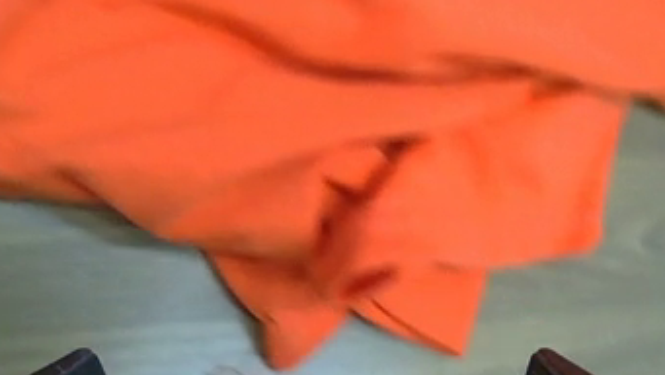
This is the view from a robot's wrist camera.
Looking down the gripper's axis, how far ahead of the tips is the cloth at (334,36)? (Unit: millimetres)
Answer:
98
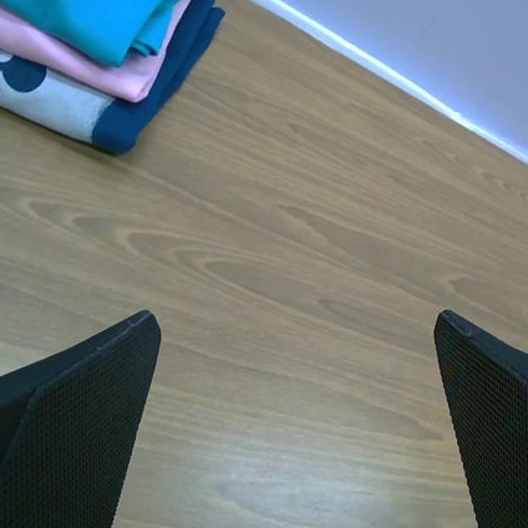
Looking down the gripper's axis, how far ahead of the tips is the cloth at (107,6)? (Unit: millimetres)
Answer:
232
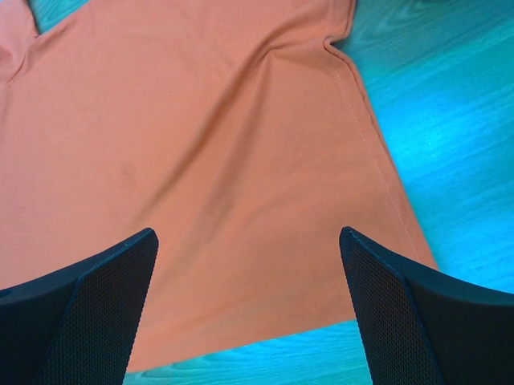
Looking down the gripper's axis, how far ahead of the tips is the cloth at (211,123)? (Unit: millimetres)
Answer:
178
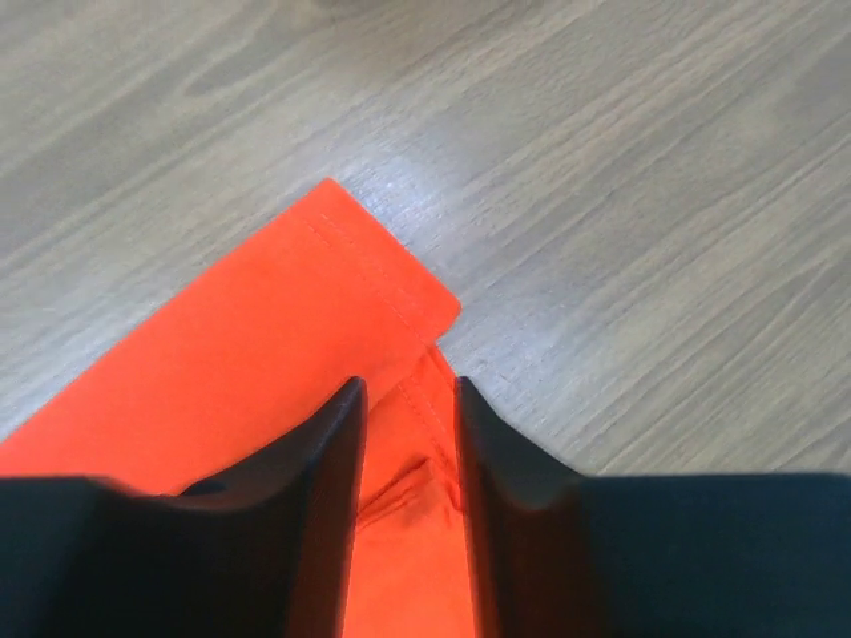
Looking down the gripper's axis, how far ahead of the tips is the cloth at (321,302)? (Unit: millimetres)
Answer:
53
